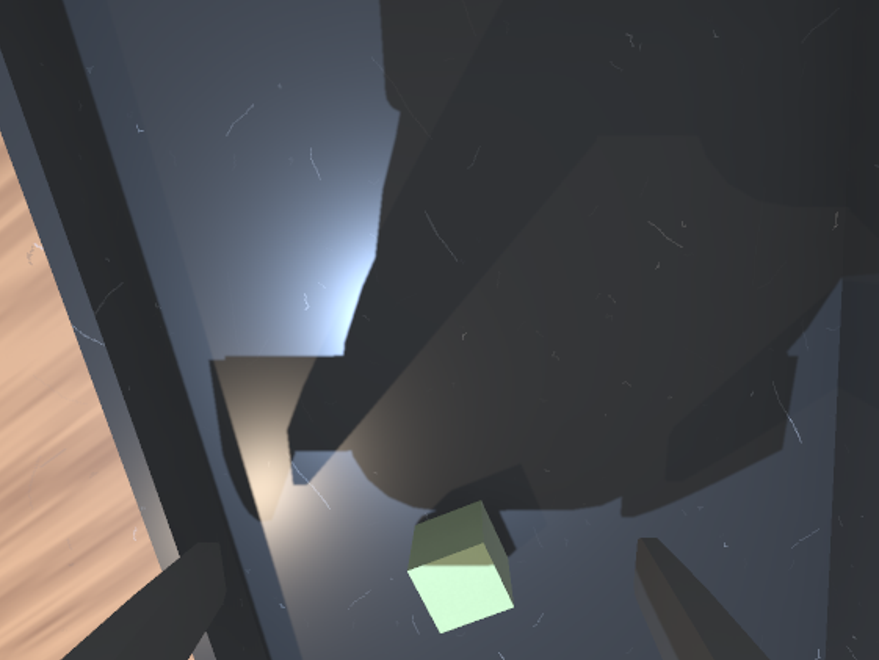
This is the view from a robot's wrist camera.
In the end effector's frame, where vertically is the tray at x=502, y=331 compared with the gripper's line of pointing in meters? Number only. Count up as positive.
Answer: +0.048
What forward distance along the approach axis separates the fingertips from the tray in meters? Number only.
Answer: 0.024
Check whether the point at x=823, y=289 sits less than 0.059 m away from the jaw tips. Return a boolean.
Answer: false
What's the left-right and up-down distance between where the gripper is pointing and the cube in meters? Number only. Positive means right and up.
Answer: [+0.006, -0.005]
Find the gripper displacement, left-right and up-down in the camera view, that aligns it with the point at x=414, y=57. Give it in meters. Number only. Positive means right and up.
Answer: [-0.003, +0.107]
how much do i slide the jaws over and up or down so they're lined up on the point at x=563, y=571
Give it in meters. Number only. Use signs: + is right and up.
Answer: [+0.035, -0.020]
